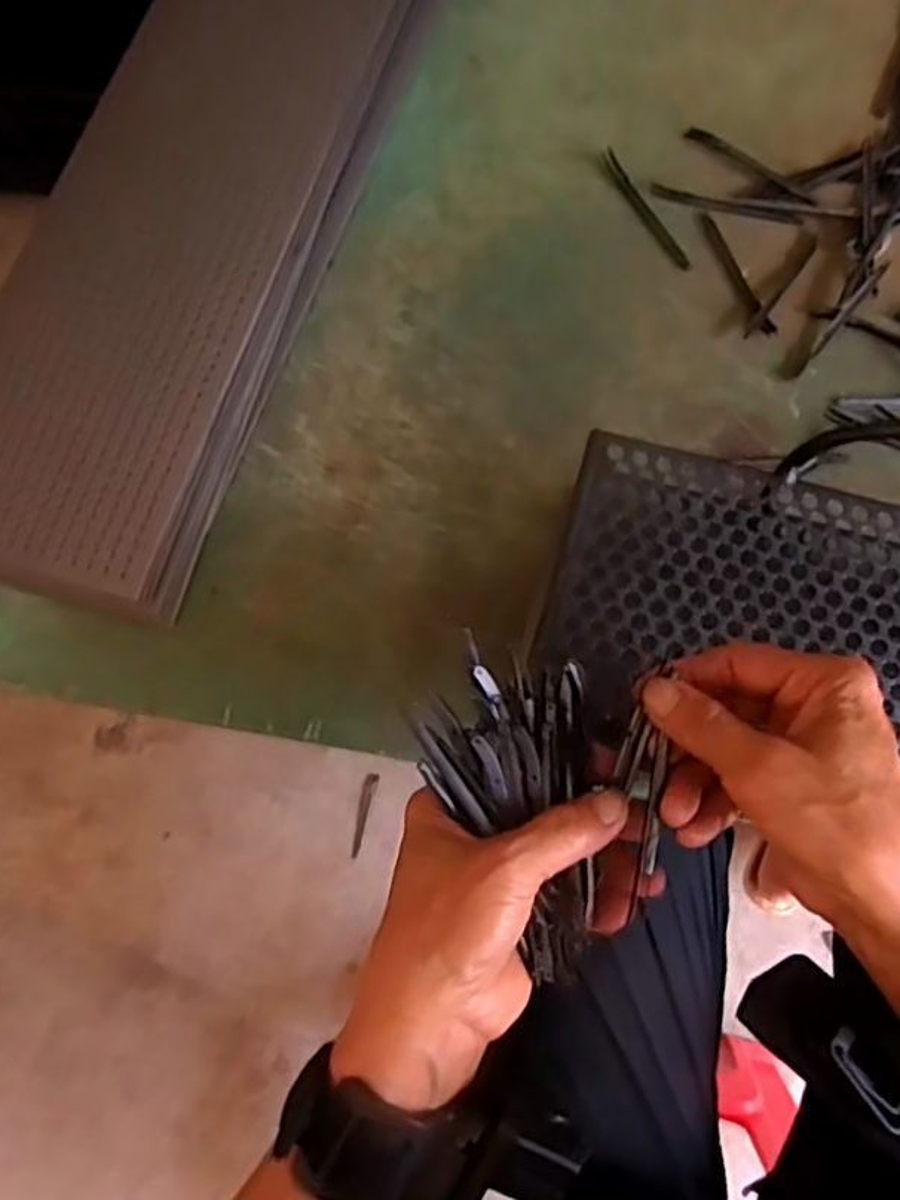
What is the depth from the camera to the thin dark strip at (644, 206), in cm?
53.6
